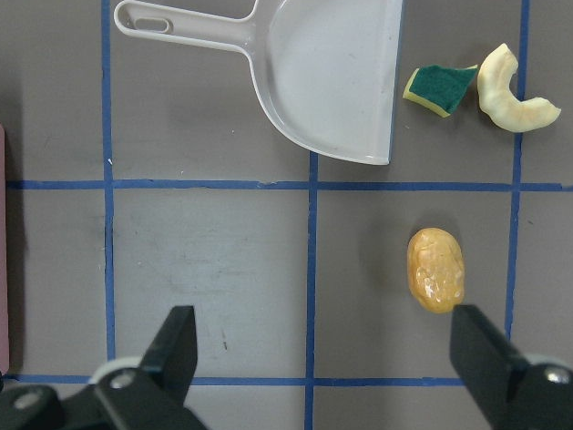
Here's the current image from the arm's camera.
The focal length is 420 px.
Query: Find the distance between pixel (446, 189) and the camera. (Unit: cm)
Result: About 50.3 cm
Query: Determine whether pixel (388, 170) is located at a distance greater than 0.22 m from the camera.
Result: Yes
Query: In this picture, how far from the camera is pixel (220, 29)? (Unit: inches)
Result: About 19.1 in
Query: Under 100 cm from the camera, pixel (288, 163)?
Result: Yes
